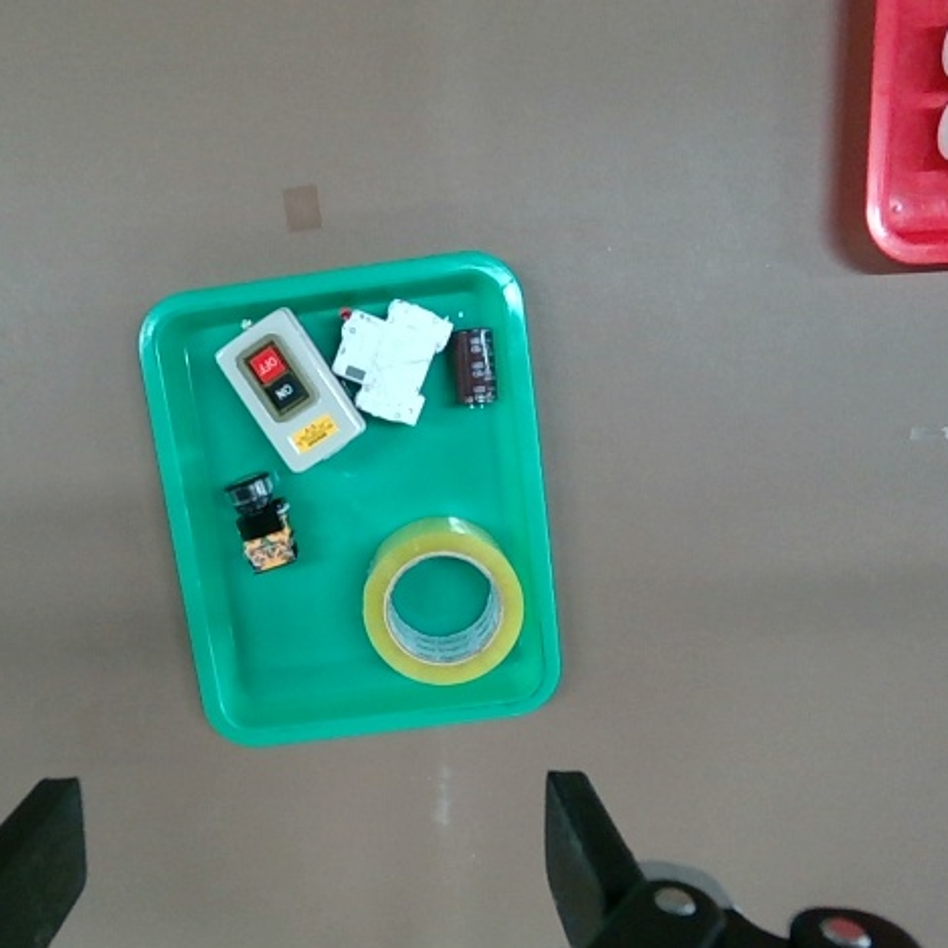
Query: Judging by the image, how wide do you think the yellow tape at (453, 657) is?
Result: My estimate is 0.109 m.
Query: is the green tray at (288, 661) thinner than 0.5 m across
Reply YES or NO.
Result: YES
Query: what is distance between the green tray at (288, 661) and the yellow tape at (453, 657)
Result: 0.130 m
